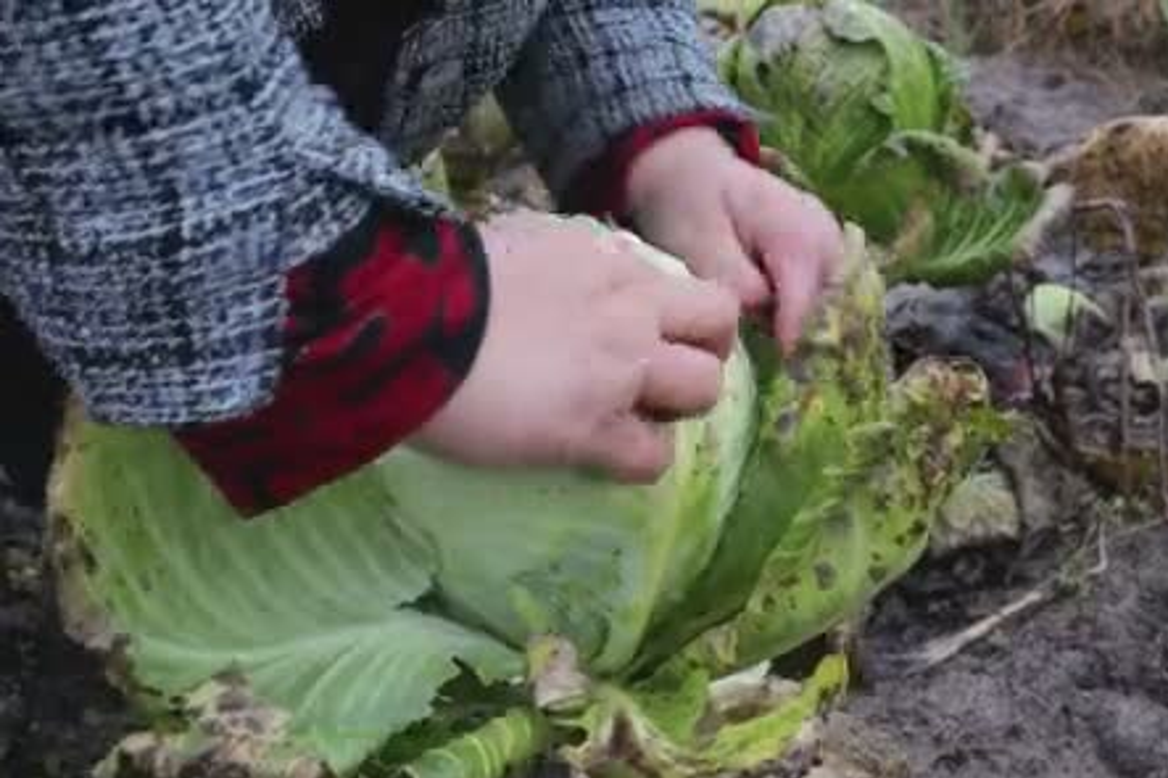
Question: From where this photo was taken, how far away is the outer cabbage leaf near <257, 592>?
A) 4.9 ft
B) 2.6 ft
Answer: A

